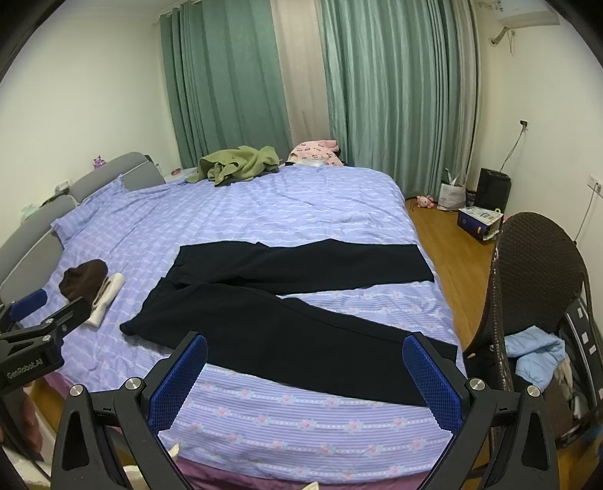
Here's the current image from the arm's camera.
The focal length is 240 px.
From where this photo was taken, how far away is point (120, 283), in centimetres?
70.7 cm
What depth does the camera see point (305, 305) at, in centimetres?
58.2 cm
Depth estimate for point (186, 89), please. (in centimetres)
193.8 cm
How far is point (150, 338) from point (151, 345), in centimetres?
2.8 cm
More than 100 cm between the camera and point (151, 345)? Yes or no?
No
How far does point (150, 338) lie from the point of view of this shot, in centimetres?
48.6 cm
Less than 120 cm from the camera: is that where point (355, 223) is? Yes or no?
Yes
Can you measure point (186, 89) to point (305, 305), in centimetres?
261.2 cm
